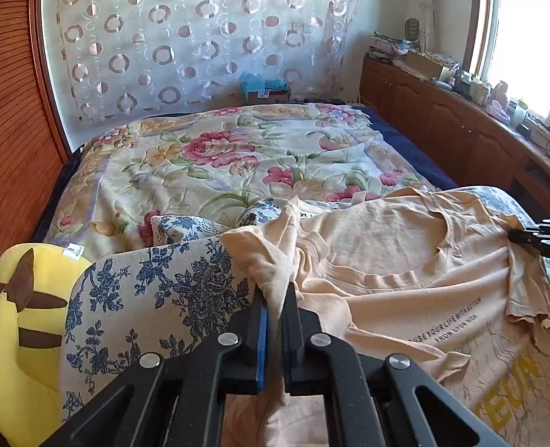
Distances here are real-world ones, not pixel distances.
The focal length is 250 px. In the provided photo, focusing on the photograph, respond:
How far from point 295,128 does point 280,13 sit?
3.557ft

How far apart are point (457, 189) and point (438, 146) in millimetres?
1311

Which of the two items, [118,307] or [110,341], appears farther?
[118,307]

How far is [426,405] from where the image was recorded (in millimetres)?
47

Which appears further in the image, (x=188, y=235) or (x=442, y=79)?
(x=442, y=79)

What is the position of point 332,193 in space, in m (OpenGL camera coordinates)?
(0.155, 0.083, -0.674)

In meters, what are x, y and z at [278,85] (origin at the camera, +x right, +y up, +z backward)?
(0.022, 0.961, -1.590)

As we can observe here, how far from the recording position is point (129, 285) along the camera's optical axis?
186 millimetres

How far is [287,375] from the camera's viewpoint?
6.6 centimetres

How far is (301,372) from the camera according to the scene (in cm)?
6.6

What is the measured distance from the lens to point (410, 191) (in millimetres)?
290

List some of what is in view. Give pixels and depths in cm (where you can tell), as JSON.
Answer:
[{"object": "flowered quilt", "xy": [232, 161], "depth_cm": 78.2}, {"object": "circle-patterned curtain", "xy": [198, 34], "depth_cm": 126.2}, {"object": "peach t-shirt", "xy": [396, 281], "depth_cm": 19.4}, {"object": "yellow plush toy", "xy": [21, 334]}]

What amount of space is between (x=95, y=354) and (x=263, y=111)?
1.13m

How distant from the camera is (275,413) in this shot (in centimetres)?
8.8

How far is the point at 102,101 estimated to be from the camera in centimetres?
132.0

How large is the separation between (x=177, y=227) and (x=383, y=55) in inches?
75.26

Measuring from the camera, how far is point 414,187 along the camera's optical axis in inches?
29.33

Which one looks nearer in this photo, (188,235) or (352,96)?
(188,235)
